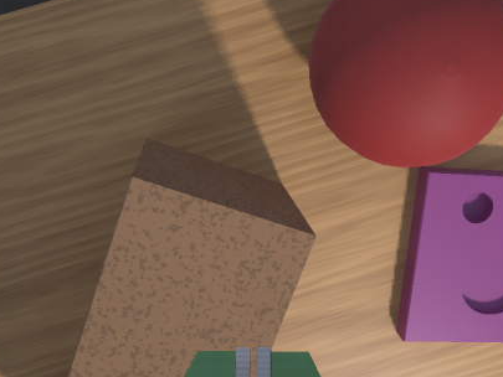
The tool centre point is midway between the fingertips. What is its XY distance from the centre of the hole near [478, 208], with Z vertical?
about 8.6 centimetres
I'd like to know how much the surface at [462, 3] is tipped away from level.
about 36 degrees
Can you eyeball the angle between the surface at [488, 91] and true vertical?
about 66 degrees
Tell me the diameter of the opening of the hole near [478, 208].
about 1.1 centimetres
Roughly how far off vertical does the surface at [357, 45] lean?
about 40 degrees
